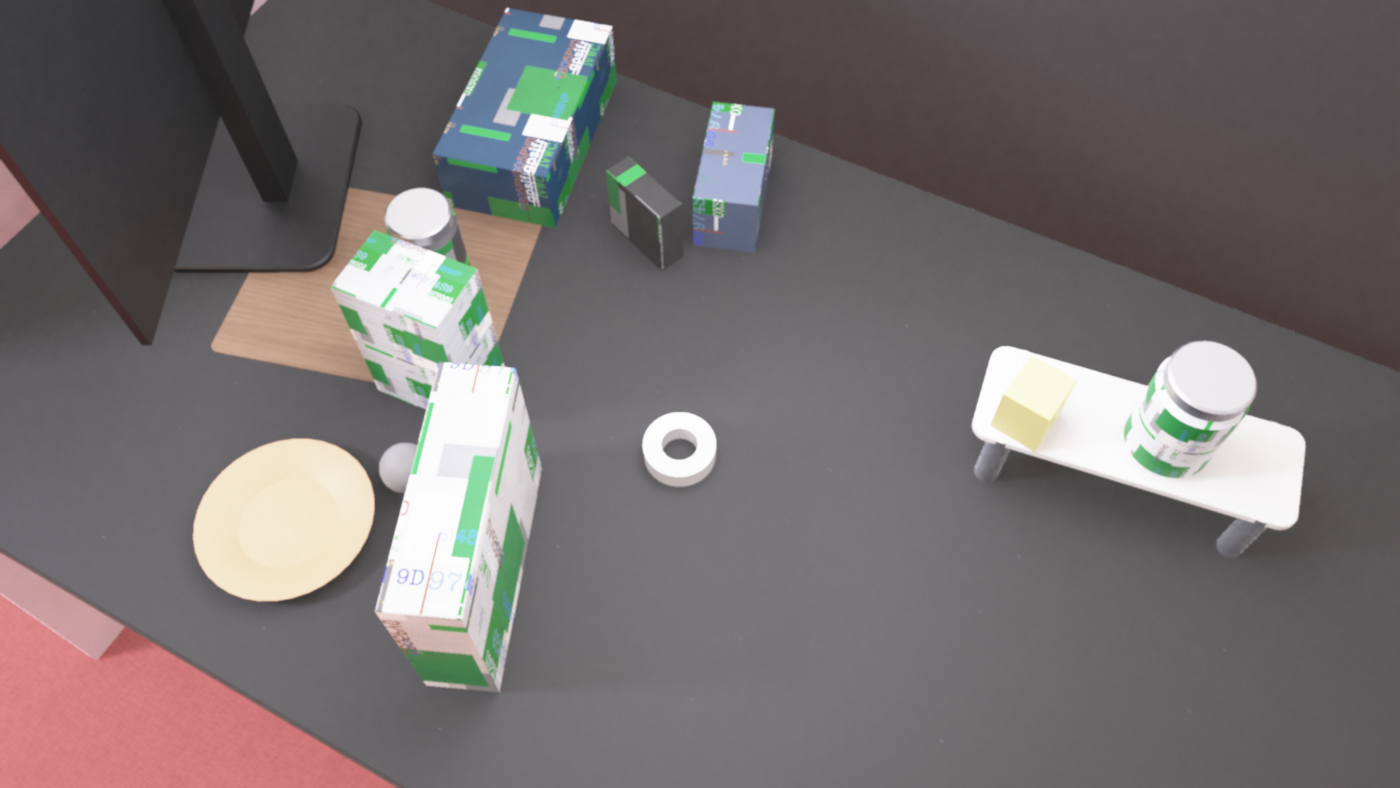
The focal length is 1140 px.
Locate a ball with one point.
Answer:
(397, 466)

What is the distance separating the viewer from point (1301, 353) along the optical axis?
1055 mm

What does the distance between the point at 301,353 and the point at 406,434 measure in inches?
5.46

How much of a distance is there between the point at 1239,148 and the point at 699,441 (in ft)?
2.073

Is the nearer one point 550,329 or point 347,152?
point 550,329

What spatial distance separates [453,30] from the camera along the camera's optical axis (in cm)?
128.6

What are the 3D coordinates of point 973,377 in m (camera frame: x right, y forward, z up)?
(0.250, 1.044, 0.015)

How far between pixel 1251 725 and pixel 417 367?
0.721m

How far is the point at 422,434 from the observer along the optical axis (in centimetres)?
82.7

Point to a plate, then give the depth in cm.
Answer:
(283, 519), 96.8 cm

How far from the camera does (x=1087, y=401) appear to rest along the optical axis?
37.32 inches

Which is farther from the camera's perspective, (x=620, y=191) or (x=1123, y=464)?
(x=620, y=191)

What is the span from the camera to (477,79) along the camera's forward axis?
113.7cm

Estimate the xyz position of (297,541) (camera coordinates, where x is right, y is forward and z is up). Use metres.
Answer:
(-0.337, 0.958, -0.124)

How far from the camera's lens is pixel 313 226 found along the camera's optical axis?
1.125 metres

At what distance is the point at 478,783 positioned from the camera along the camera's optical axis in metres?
0.859

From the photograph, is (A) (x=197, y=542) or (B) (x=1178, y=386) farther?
(A) (x=197, y=542)

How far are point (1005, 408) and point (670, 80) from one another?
0.761 m

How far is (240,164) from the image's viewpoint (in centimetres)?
116.8
